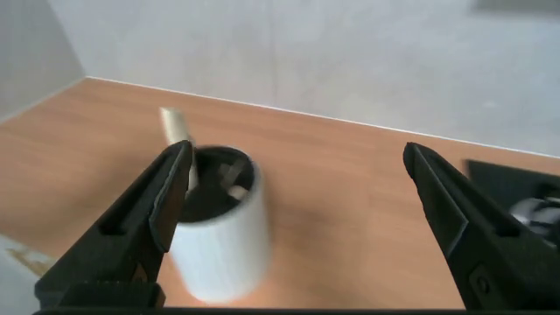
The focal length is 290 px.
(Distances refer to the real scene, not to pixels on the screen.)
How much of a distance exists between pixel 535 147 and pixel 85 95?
133.4 centimetres

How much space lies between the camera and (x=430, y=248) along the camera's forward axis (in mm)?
522

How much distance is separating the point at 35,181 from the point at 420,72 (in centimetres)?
99.5

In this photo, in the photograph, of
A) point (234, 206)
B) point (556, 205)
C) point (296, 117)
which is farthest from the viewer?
point (296, 117)

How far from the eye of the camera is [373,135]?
0.759 metres

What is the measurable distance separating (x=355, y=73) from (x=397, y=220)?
1.210ft

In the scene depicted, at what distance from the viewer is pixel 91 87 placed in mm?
1021

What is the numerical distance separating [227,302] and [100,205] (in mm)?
410

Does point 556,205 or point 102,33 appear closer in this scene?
point 556,205

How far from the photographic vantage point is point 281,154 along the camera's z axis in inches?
29.51

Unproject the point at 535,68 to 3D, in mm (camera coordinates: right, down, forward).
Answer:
(515, -181, 567)

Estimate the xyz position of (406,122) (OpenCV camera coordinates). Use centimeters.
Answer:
(33.2, -9.5, 73.8)

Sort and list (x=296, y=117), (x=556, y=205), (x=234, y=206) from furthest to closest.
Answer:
1. (x=296, y=117)
2. (x=556, y=205)
3. (x=234, y=206)

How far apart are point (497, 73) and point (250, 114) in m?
0.612

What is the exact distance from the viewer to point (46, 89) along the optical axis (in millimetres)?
963

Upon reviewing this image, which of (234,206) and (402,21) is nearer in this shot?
(234,206)

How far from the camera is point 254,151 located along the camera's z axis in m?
0.744

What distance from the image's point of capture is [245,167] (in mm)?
416

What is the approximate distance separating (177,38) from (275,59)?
1.052ft

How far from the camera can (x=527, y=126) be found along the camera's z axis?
2.087 feet

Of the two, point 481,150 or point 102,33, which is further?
point 102,33

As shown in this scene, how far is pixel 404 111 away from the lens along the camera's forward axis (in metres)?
0.723

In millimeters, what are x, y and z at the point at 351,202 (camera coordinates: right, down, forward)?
(158, 96, 623)
